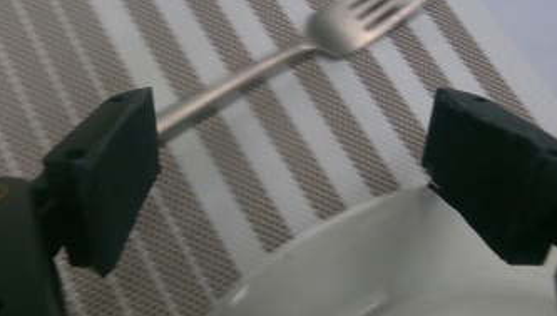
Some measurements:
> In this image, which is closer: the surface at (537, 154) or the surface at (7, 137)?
The surface at (537, 154)
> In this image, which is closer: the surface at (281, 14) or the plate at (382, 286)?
The plate at (382, 286)
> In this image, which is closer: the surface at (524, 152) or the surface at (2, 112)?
The surface at (524, 152)
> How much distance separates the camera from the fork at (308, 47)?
15.3 cm
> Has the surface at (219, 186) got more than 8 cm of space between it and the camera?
Yes
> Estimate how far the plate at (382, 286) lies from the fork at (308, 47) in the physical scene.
9.8 cm
